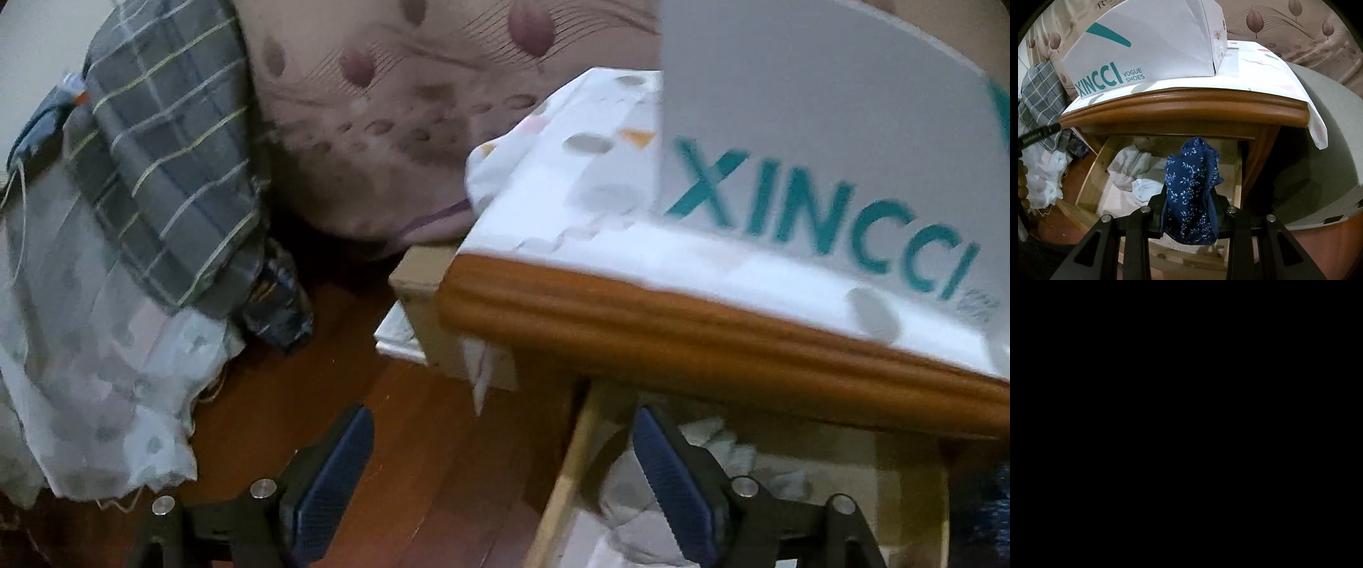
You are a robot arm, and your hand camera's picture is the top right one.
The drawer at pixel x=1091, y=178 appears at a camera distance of 277 mm.
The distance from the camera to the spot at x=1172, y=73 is 126 mm.
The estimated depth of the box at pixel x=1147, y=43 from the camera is 100 mm.
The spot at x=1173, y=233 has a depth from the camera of 84 mm.
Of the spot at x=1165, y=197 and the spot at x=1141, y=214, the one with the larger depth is the spot at x=1165, y=197.
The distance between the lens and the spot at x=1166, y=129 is 187 mm.
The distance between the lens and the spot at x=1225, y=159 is 308 mm.
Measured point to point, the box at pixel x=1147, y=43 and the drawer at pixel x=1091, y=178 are 338 mm apart.
